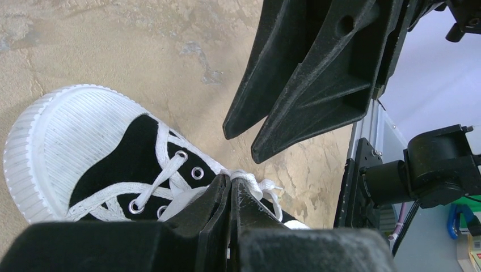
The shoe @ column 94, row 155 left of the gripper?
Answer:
Yes.
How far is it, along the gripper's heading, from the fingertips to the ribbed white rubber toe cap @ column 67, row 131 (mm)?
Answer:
About 8 mm.
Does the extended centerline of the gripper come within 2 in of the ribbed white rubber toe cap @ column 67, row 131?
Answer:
No.
